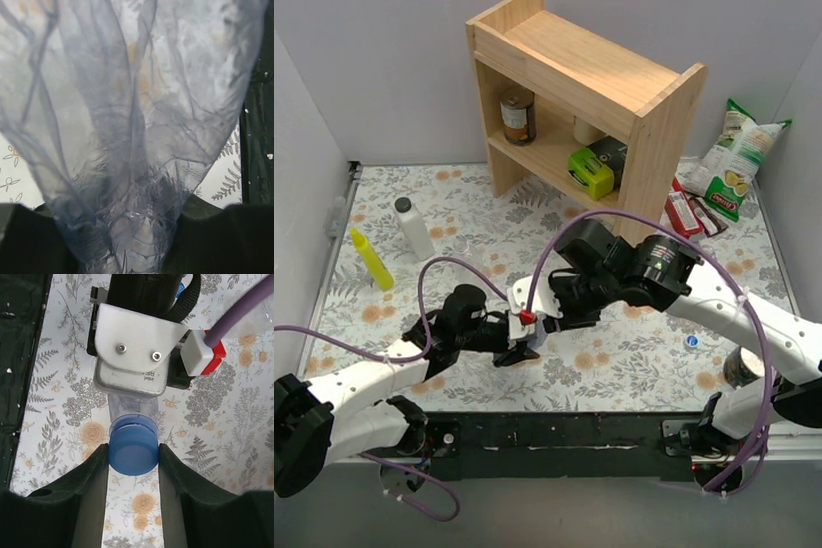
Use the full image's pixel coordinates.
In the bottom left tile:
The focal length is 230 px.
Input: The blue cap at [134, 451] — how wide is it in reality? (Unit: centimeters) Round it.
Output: The blue cap at [134, 451]: about 3 centimeters.
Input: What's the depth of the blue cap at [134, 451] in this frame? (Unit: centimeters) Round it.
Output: About 14 centimeters.
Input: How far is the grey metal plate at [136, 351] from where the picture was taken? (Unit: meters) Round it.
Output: Around 0.13 meters.
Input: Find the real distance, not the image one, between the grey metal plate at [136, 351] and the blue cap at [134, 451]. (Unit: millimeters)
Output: Somewhere around 57 millimeters.
